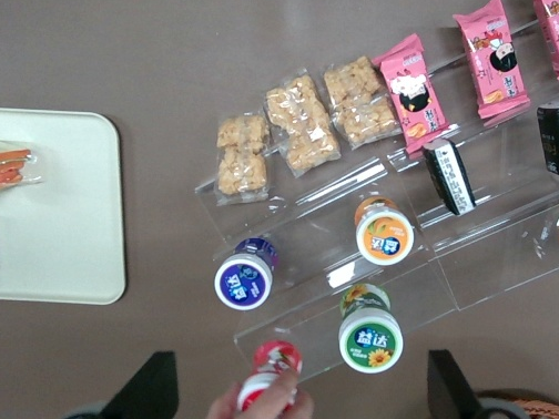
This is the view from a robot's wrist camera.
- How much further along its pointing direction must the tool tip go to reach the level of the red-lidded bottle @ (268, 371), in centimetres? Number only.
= 23.0
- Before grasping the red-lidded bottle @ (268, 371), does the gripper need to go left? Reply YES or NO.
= YES
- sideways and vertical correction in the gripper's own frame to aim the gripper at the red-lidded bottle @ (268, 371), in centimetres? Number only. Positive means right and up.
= (-5.2, -13.1)
